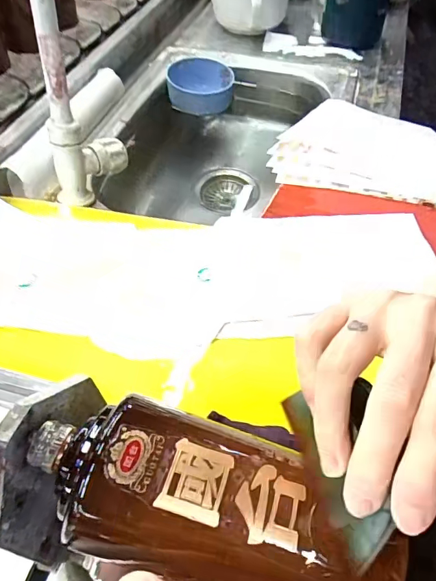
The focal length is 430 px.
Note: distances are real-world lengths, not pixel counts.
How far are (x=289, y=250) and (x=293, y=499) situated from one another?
11.73 inches

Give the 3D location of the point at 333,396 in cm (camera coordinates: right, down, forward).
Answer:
(5.0, 4.6, 18.3)

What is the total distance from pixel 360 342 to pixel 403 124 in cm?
53.1

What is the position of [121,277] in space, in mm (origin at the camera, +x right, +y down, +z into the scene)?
(-96, -12, 447)

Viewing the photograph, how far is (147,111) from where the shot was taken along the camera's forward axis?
2.312 feet

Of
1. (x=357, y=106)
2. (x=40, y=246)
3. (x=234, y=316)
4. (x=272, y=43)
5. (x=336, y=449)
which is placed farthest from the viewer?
(x=272, y=43)

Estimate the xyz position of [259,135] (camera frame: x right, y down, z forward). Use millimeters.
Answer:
(73, -265, 749)

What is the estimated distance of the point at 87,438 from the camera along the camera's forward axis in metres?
0.228

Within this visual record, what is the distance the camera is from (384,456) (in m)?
0.165

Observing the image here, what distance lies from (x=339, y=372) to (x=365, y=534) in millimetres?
71

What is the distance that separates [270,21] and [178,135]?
1.095 ft

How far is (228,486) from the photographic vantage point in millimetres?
199

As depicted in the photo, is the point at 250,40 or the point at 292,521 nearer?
the point at 292,521

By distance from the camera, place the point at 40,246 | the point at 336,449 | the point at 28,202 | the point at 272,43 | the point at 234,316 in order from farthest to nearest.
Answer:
1. the point at 272,43
2. the point at 28,202
3. the point at 40,246
4. the point at 234,316
5. the point at 336,449

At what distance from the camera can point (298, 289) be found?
0.422 metres

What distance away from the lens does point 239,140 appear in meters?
0.748

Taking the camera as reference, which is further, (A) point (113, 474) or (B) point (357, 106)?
(B) point (357, 106)

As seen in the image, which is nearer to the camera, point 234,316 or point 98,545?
point 98,545

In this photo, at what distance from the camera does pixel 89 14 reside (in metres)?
0.834

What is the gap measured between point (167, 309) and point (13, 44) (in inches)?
22.50

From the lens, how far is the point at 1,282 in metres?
0.445

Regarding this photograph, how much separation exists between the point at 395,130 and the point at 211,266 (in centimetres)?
36.2

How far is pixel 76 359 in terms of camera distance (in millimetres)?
386
